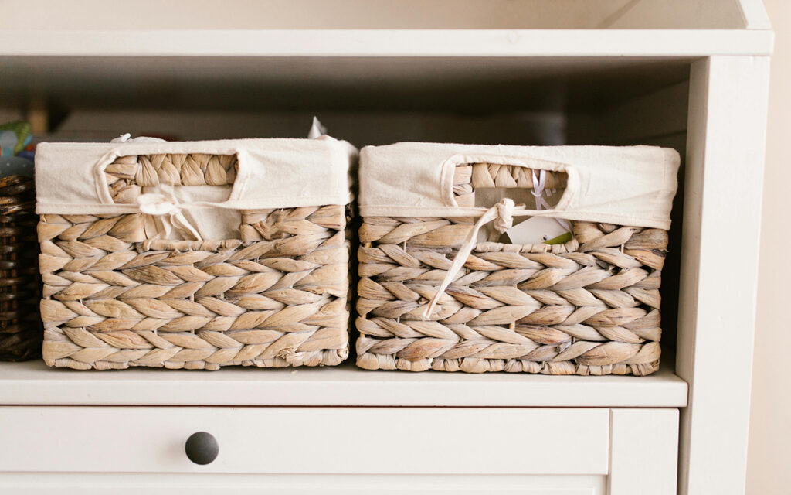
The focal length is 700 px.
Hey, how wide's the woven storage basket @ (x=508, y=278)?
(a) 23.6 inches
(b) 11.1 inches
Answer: b
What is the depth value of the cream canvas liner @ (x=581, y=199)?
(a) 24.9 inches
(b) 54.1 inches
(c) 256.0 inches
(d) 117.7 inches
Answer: a
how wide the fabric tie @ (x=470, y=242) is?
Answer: 0.4 inches
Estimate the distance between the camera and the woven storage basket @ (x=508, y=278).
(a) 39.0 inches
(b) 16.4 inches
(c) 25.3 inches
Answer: c
